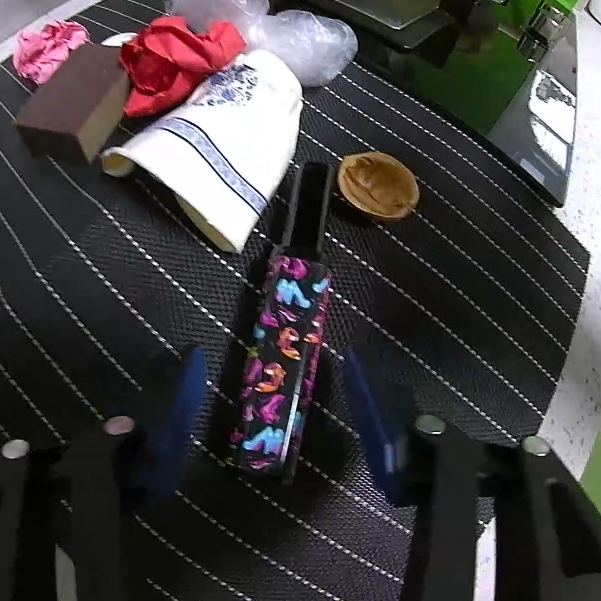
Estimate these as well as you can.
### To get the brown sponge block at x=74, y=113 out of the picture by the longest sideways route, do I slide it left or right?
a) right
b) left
a

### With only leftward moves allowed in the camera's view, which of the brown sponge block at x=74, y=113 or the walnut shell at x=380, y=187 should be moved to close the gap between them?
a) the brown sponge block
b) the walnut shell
b

